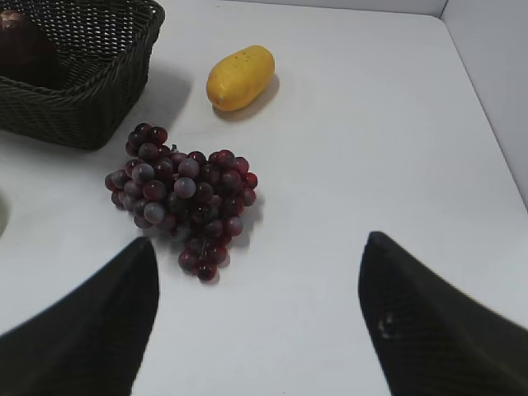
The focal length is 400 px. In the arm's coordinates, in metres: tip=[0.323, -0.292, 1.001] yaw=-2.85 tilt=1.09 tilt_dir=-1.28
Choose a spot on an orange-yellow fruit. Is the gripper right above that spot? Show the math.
Orange-yellow fruit: at (239, 78)
Going straight down, the gripper lands: below the picture
Gap right in the picture ≈ -0.018 m
Gap up in the picture ≈ 0.341 m
Picture right, in the arm's axes = (cos(yaw), sin(yaw)) = (cos(-2.85), sin(-2.85)) = (-0.958, -0.287)
Picture up, in the arm's axes = (-sin(yaw), cos(yaw)) = (0.287, -0.958)
Move = gap right × picture right + gap up × picture up = -0.018 × (-0.958, -0.287) + 0.341 × (0.287, -0.958) = (0.115, -0.322) m
Goal = tip + move = (0.323, -0.292) + (0.115, -0.322) = (0.438, -0.614) m
Length of the move = √(0.115² + (-0.322)²) = 0.342 m
Lined up (within 0.02 m)? 0.342 ≥ 0.02, so no
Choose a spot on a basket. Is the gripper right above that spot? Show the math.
Basket: at (91, 115)
Going straight down, the gripper lands: below the picture
Gap right in the picture ≈ -0.165 m
Gap up in the picture ≈ 0.255 m
Picture right, in the arm's axes = (cos(yaw), sin(yaw)) = (cos(-2.85), sin(-2.85)) = (-0.958, -0.287)
Picture up, in the arm's axes = (-sin(yaw), cos(yaw)) = (0.287, -0.958)
Move = gap right × picture right + gap up × picture up = -0.165 × (-0.958, -0.287) + 0.255 × (0.287, -0.958) = (0.231, -0.197) m
Goal = tip + move = (0.323, -0.292) + (0.231, -0.197) = (0.554, -0.489) m
Length of the move = √(0.231² + (-0.197)²) = 0.304 m
Lined up (within 0.02 m)? 0.304 ≥ 0.02, so no
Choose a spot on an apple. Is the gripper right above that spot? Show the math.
Apple: at (25, 50)
Going straight down, the gripper lands: below the picture
Gap right in the picture ≈ -0.247 m
Gap up in the picture ≈ 0.336 m
Picture right, in the arm's axes = (cos(yaw), sin(yaw)) = (cos(-2.85), sin(-2.85)) = (-0.958, -0.287)
Picture up, in the arm's axes = (-sin(yaw), cos(yaw)) = (0.287, -0.958)
Move = gap right × picture right + gap up × picture up = -0.247 × (-0.958, -0.287) + 0.336 × (0.287, -0.958) = (0.333, -0.251) m
Goal = tip + move = (0.323, -0.292) + (0.333, -0.251) = (0.656, -0.543) m
Length of the move = √(0.333² + (-0.251)²) = 0.417 m
Lined up (within 0.02 m)? 0.417 ≥ 0.02, so no
